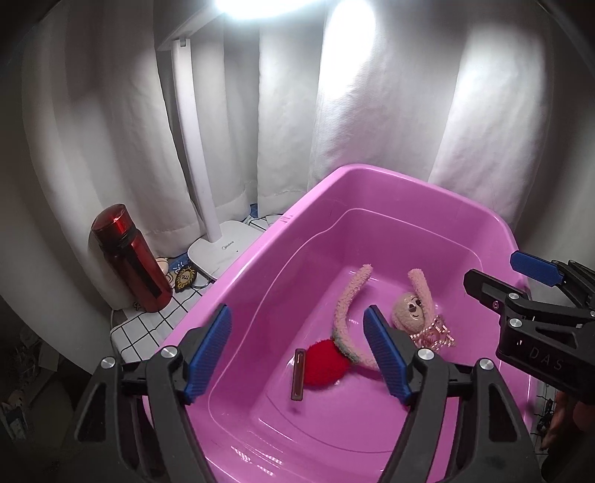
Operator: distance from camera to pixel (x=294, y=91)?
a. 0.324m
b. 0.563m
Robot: a. 0.324m
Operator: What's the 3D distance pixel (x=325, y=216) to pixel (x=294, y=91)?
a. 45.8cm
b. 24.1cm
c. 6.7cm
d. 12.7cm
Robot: b. 24.1cm
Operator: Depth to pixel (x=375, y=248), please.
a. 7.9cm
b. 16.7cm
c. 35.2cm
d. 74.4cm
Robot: c. 35.2cm
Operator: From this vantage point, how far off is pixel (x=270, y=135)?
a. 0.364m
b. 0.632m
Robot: a. 0.364m
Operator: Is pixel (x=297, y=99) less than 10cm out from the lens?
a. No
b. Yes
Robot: a. No
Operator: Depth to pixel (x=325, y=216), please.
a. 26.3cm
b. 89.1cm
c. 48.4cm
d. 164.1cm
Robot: a. 26.3cm
